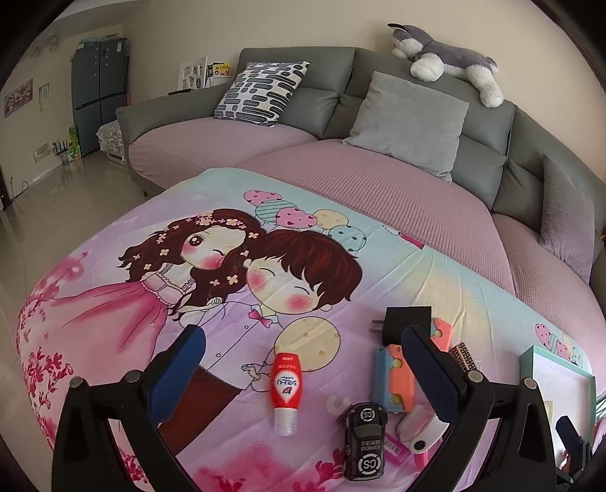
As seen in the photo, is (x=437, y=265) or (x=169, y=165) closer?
(x=437, y=265)

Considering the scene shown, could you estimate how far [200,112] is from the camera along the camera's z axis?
3.372 ft

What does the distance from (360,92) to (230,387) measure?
1157mm

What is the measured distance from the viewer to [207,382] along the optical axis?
0.579ft

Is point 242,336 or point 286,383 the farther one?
point 242,336

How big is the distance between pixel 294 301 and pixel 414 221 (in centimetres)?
31.7

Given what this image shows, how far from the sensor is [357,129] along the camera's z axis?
2.331ft

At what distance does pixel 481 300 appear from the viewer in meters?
0.28

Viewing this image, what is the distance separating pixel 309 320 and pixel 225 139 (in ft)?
2.43

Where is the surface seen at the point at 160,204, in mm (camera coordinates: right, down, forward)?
(-252, -100, 353)

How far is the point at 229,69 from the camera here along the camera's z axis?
4.110 feet

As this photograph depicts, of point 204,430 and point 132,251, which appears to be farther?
point 132,251

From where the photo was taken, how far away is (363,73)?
793mm

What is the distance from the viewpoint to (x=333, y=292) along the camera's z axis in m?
0.27

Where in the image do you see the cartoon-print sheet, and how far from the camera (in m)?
[151, 302], 0.222 m

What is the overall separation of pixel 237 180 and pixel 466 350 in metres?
0.48

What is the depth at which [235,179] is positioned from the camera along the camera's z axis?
0.44 m

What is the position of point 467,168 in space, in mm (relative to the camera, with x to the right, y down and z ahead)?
(628, -350, 666)
